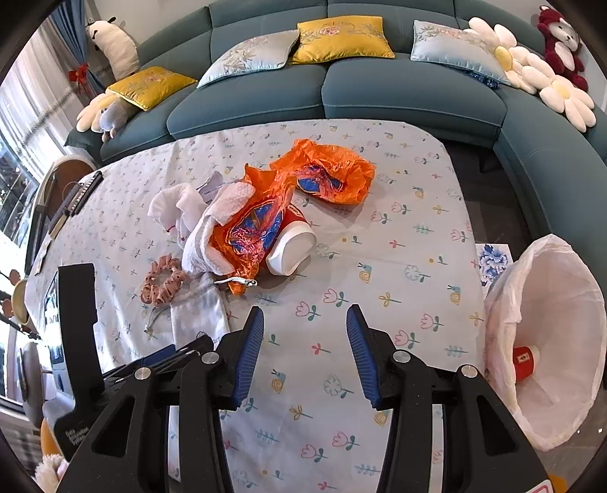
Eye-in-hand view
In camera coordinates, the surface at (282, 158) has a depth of thirty-two centimetres.
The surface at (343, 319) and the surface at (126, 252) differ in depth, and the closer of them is the surface at (343, 319).
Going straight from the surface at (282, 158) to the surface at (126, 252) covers thirty centimetres.
